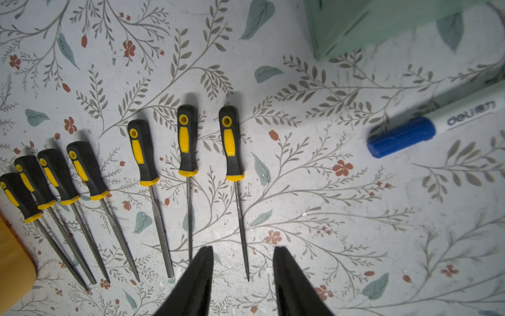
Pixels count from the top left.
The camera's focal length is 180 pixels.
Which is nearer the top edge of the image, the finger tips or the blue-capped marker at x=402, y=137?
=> the blue-capped marker at x=402, y=137
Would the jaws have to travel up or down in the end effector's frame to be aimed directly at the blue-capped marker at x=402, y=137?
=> up
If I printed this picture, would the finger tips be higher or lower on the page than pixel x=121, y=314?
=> higher
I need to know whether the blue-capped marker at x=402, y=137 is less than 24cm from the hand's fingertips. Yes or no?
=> yes
